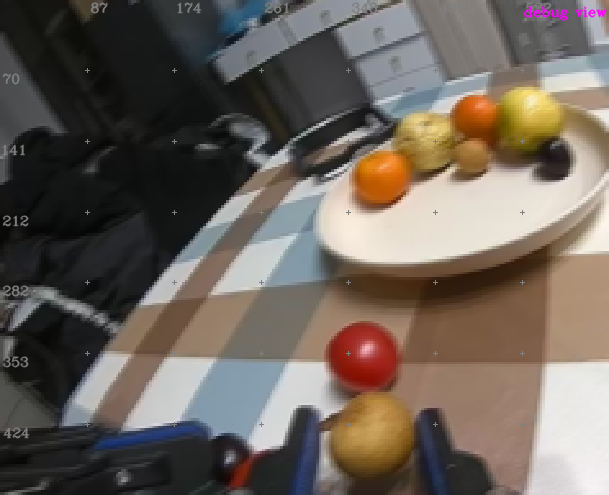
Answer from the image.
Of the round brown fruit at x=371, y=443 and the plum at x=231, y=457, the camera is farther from the plum.
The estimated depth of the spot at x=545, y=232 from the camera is 0.158 m.
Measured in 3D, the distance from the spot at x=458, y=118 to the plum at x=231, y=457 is 0.268 m.
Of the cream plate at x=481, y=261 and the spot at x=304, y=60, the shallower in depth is the cream plate at x=481, y=261.
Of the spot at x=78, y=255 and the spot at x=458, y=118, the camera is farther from the spot at x=78, y=255.
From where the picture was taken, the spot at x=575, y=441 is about 0.103 m away.
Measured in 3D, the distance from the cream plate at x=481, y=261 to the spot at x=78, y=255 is 0.733 m.
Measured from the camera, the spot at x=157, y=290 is 0.440 m away.
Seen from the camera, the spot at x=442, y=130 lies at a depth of 0.281 m.
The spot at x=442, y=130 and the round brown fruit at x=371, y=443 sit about 0.240 m from each other.
